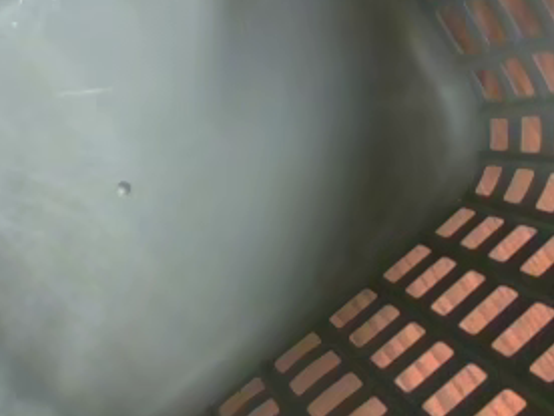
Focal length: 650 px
The camera is separated from the point at (x=376, y=195) by 35.6 centimetres.
The distance between the camera and the point at (x=121, y=264) comes out to 32.9 centimetres.
The photo places the point at (x=45, y=61) at a depth of 30.9 centimetres.
The estimated depth of the point at (x=346, y=352) from the camera is 31.5 centimetres.
Relative to the camera, the point at (x=484, y=222) sits at a depth of 33.7 centimetres.
As the crow flies, the point at (x=420, y=244) to the point at (x=145, y=29) is 18.4 centimetres.
In the real scene, the point at (x=376, y=195) and the point at (x=45, y=61) are separated by 18.3 centimetres, point to point.
